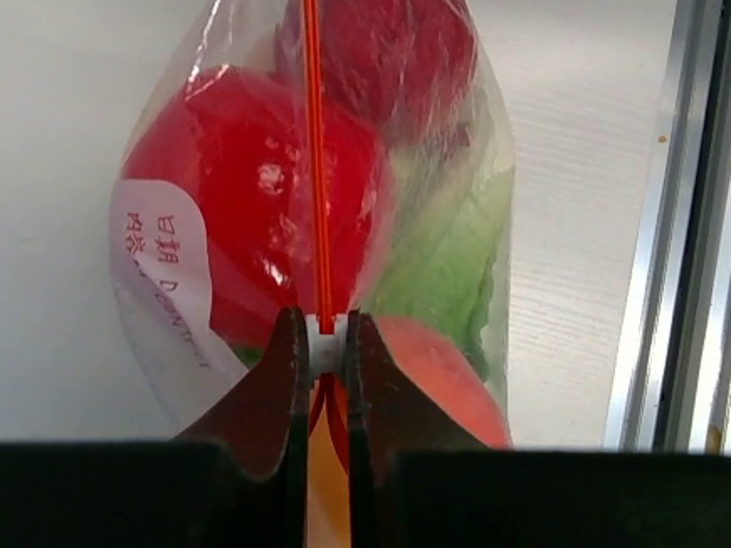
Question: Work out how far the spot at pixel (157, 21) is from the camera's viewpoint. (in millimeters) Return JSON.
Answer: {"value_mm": 354}

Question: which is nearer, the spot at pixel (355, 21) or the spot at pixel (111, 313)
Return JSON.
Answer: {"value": "spot at pixel (355, 21)"}

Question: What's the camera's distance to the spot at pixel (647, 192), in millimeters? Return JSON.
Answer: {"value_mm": 367}

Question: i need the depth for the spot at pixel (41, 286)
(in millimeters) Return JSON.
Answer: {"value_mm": 334}

